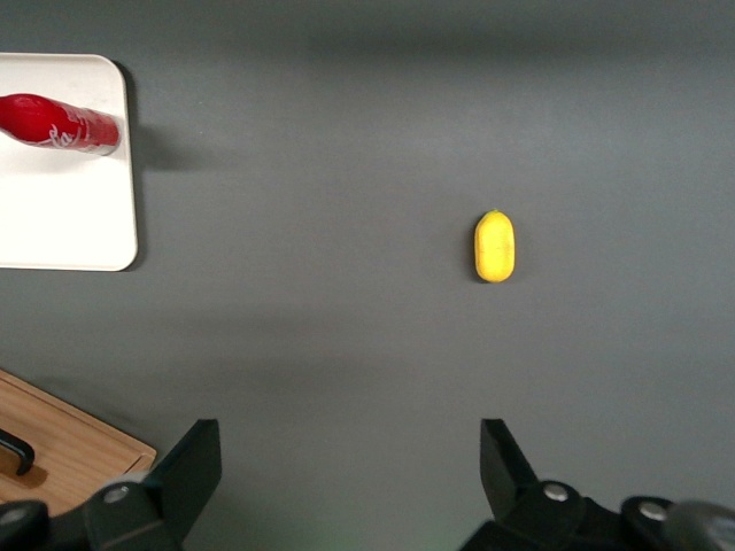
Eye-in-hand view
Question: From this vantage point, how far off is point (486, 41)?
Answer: around 525 mm

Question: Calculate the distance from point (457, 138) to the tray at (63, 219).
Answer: around 519 mm

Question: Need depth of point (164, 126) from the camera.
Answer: around 551 mm

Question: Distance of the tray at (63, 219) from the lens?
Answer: around 574 mm

